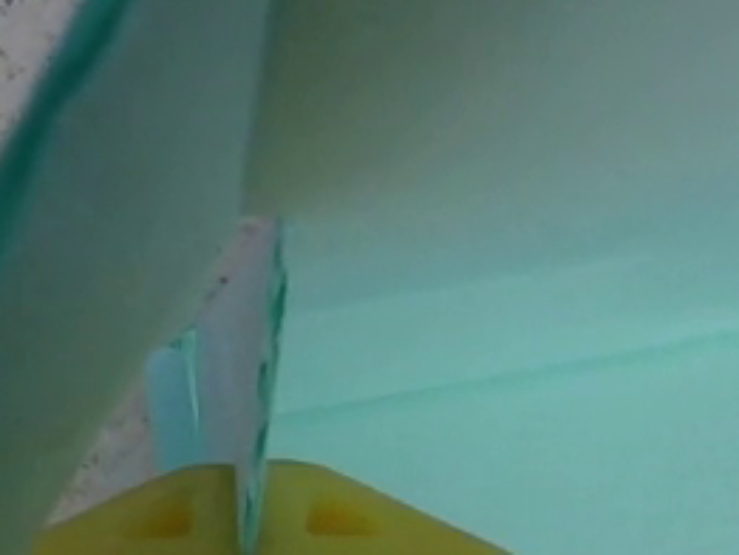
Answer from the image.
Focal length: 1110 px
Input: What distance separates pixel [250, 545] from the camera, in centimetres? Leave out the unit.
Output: 7.8
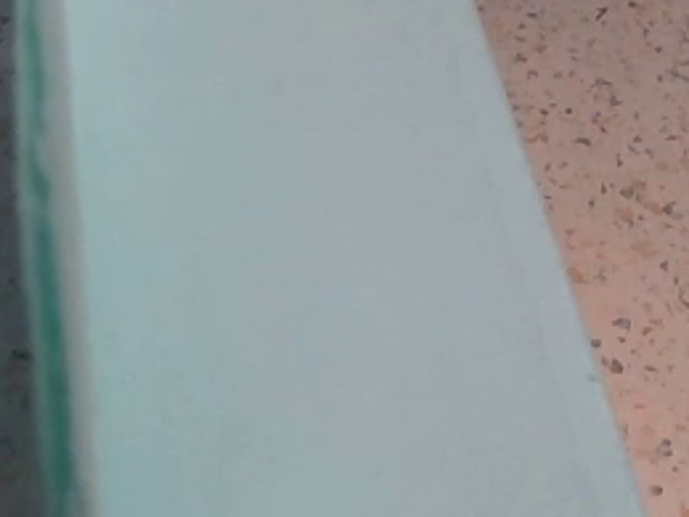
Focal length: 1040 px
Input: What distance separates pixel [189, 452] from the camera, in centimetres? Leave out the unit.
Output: 6.9
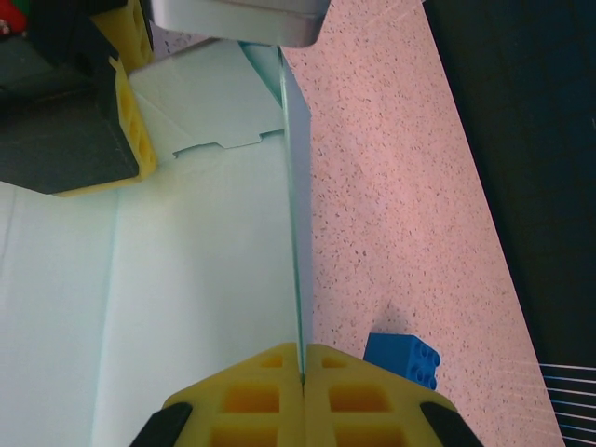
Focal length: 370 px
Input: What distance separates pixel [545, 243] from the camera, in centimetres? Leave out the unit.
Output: 44.6
